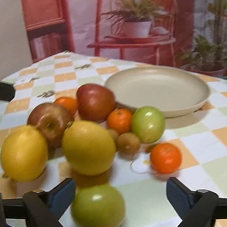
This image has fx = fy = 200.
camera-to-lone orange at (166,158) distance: 9 inches.
